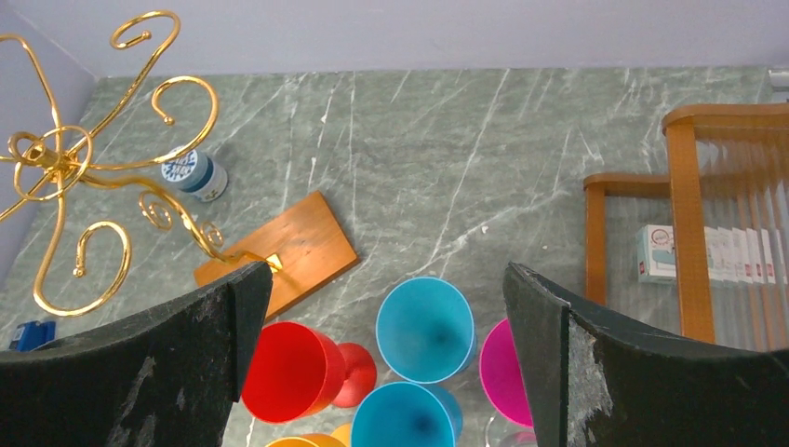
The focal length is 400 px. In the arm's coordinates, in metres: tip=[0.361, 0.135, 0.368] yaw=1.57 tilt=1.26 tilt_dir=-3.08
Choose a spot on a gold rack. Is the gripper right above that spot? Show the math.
Gold rack: at (67, 165)
Spot straight below the gripper: (455, 344)
Gap right in the image: about -0.225 m
Gap up in the image: about 0.094 m
Image right, in the arm's axes = (cos(yaw), sin(yaw)) = (cos(1.57), sin(1.57)) = (0.001, 1.000)
Image up, in the arm's axes = (-sin(yaw), cos(yaw)) = (-1.000, 0.001)
Move = gap right * image right + gap up * image up = -0.225 * (0.001, 1.000) + 0.094 * (-1.000, 0.001) = (-0.094, -0.225) m
Goal = tip + move = (0.361, 0.135) + (-0.094, -0.225) = (0.267, -0.090) m
Length of the move = sqrt((-0.094)^2 + (-0.225)^2) = 0.244 m
Lined up (within 0.02 m)? 0.244 >= 0.02, so no
